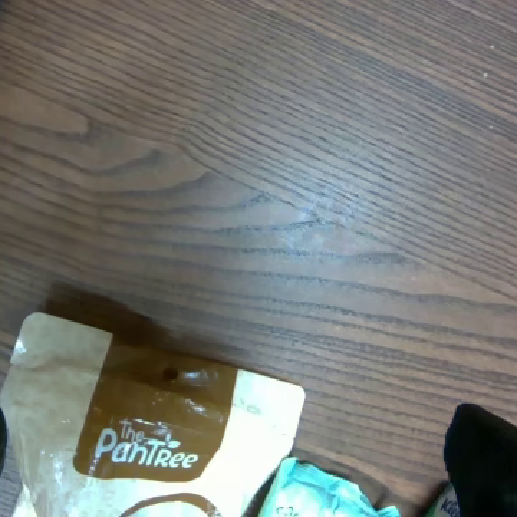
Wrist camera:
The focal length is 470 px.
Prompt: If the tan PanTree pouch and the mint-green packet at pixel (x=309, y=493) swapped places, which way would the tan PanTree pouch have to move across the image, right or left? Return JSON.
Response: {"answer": "right"}

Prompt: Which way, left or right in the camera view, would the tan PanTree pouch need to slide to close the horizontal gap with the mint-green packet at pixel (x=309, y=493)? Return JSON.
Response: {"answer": "right"}

